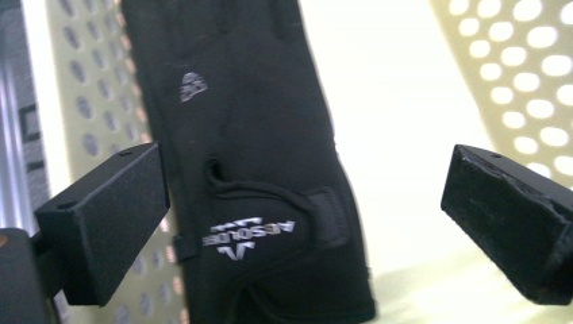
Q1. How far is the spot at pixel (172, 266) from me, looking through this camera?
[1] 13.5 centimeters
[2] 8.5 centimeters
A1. 1

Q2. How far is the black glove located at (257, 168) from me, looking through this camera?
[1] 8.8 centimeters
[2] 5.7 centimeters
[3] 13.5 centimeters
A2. 3

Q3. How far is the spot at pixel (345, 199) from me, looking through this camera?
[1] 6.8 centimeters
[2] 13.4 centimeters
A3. 2

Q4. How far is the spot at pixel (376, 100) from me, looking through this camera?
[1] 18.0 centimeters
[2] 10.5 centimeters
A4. 1

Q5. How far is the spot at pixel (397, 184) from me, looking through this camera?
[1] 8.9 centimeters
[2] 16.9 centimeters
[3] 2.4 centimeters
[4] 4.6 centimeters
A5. 2

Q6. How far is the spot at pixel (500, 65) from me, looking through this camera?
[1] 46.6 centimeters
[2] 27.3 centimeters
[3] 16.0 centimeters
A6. 3

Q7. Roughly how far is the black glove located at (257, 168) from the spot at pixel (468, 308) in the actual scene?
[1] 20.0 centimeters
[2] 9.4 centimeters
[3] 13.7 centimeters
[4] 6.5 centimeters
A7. 3

